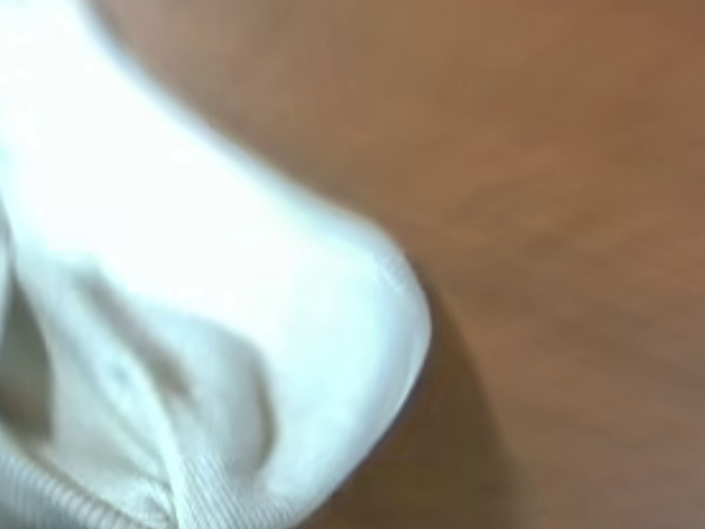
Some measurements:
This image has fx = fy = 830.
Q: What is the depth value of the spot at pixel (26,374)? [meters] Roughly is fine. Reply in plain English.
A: Measured from the camera, the spot at pixel (26,374) is 0.15 meters away.
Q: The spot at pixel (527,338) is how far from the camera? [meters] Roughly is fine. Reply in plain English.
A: The picture puts the spot at pixel (527,338) at a depth of 0.16 meters.
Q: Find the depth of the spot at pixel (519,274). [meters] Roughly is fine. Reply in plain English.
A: Relative to the camera, the spot at pixel (519,274) sits at a depth of 0.16 meters.
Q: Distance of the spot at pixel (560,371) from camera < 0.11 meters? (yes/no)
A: No
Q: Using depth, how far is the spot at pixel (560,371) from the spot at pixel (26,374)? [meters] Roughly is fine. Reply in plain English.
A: The distance of the spot at pixel (560,371) from the spot at pixel (26,374) is about 0.10 meters.
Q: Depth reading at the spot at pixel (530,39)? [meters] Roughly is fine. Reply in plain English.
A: The depth at the spot at pixel (530,39) is 0.17 meters.
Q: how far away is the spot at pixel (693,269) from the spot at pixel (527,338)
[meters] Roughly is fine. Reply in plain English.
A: In the real scene, the spot at pixel (527,338) and the spot at pixel (693,269) are separated by 0.03 meters, point to point.
